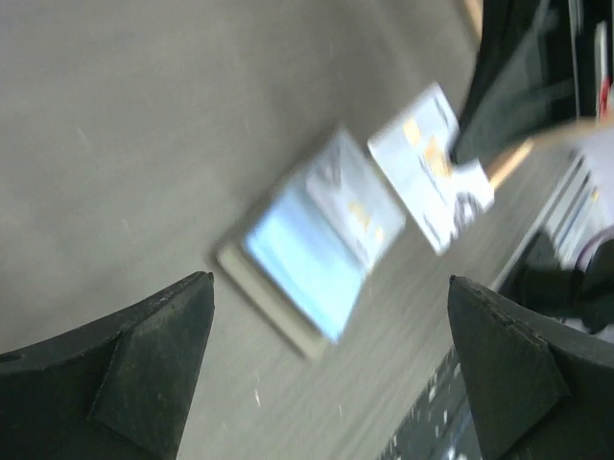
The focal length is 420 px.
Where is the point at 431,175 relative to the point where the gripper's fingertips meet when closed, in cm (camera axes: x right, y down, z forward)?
(6.4, -5.0, 8.6)

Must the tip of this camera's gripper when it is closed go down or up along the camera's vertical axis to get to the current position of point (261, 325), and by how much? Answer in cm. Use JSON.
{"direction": "down", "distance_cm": 4.5}

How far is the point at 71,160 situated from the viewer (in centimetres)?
23.0

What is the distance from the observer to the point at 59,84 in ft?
0.760

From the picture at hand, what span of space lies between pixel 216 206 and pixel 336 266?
97mm

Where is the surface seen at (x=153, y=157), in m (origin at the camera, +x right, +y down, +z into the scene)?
(-0.091, -0.043, 0.255)

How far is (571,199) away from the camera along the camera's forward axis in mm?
590

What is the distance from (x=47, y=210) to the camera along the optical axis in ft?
0.725

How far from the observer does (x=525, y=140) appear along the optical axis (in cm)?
24.6

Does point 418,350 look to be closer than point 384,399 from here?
No

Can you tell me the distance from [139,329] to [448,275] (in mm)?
355

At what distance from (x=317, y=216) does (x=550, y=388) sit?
0.770 ft

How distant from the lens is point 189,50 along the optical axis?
0.908 ft

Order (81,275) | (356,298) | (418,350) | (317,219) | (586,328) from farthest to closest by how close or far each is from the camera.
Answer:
1. (586,328)
2. (418,350)
3. (356,298)
4. (317,219)
5. (81,275)

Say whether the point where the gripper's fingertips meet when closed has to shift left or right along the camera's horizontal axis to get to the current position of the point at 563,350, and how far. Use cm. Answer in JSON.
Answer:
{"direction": "right", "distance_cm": 4.0}

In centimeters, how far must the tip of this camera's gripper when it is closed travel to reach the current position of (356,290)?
17.1

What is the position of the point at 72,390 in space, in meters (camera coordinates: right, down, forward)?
(-0.040, 0.027, 0.072)

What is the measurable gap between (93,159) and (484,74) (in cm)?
22.6

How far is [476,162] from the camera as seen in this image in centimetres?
24.1

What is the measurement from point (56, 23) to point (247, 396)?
243 millimetres

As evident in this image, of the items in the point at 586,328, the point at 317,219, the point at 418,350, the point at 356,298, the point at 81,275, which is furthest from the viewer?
the point at 586,328

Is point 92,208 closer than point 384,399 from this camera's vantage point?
Yes

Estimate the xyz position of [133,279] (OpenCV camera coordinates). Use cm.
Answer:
(-9.7, 2.8, 24.0)

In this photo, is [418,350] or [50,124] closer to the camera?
[50,124]

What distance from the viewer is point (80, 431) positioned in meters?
0.074

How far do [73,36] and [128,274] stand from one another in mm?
136

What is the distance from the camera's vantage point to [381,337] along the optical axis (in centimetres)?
34.1
